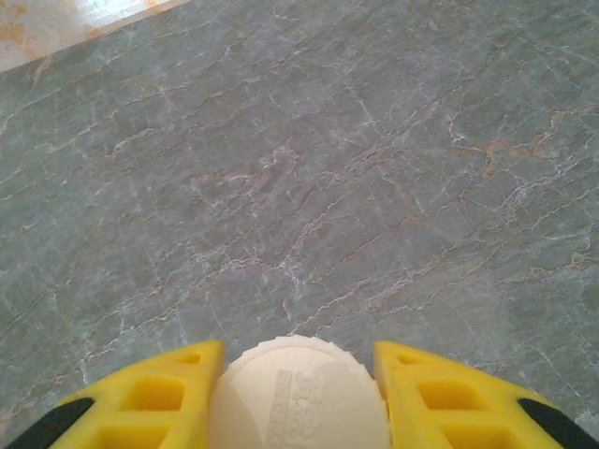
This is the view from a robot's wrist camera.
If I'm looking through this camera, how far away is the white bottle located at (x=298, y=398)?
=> The white bottle located at (x=298, y=398) sits about 7.5 centimetres away.
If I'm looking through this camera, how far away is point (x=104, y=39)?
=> Point (x=104, y=39) sits about 36.6 centimetres away.
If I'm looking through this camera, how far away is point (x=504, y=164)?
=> Point (x=504, y=164) sits about 23.1 centimetres away.
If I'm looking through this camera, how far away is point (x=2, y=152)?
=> Point (x=2, y=152) sits about 33.1 centimetres away.
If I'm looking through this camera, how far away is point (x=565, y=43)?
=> Point (x=565, y=43) sits about 25.7 centimetres away.
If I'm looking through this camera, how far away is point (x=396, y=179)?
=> Point (x=396, y=179) sits about 24.2 centimetres away.
